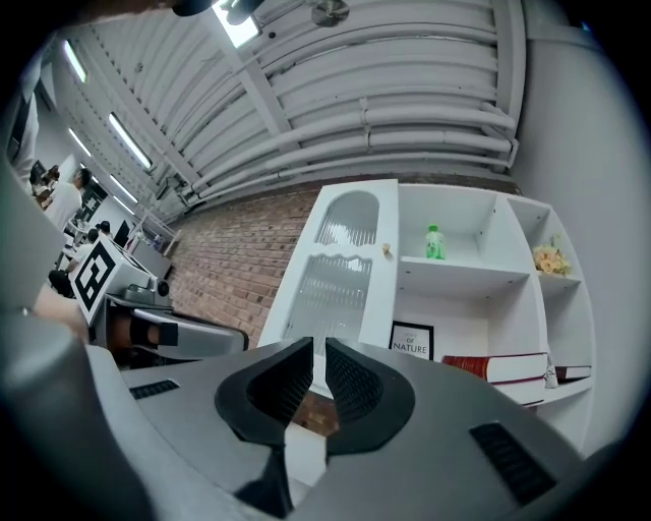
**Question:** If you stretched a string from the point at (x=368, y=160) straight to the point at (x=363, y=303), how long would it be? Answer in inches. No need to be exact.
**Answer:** 42 in

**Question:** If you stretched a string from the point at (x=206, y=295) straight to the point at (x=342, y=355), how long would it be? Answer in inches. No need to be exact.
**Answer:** 50 in

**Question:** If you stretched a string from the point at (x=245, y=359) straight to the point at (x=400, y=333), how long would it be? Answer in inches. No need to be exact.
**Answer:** 20 in

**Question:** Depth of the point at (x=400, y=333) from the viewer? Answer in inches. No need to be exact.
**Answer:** 18 in

